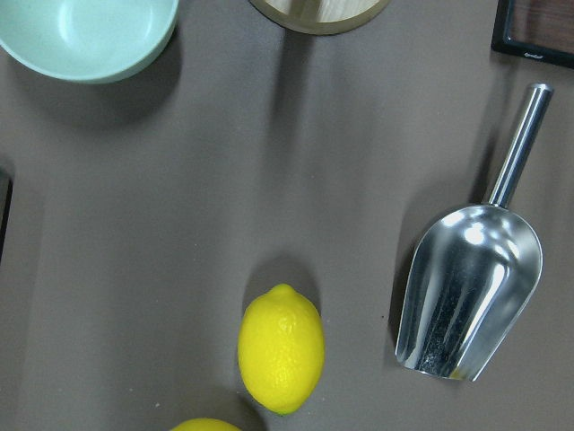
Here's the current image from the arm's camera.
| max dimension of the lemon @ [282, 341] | 9.0 cm. |
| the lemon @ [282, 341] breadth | 6.1 cm. |
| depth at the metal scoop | 32.2 cm. |
